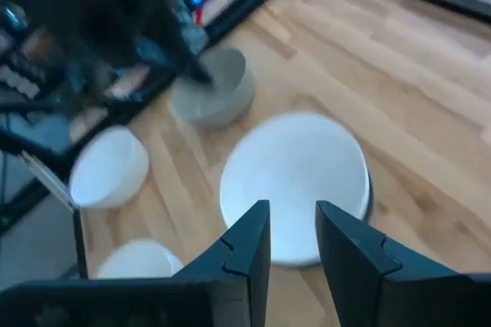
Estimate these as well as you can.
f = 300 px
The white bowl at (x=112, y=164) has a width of 15.6 cm.
